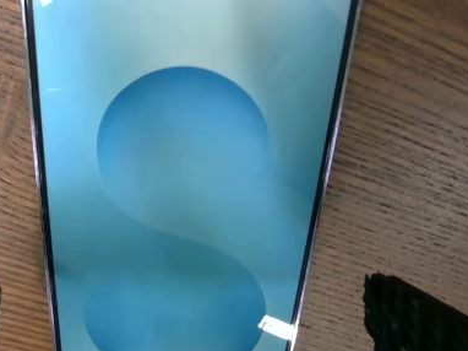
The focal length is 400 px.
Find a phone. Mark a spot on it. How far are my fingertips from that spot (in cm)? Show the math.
Where the fingertips would meet: at (185, 293), depth ≈ 9.5 cm
Phone: at (190, 28), depth ≈ 8.6 cm
Ahead = object depth − fingertip depth = 8.6 − 9.5 = -0.9 cm
Right of the fingertips ≈ 0.1 cm
Down from the fingertips ≈ -6.1 cm
Straight-line distance = √(ahead² + right² + down²) = √((-0.9)² + 0.1² + (-6.1)²) = 6.2 cm
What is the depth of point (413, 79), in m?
0.101
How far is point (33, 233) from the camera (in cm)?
11.4
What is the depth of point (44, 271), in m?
0.114
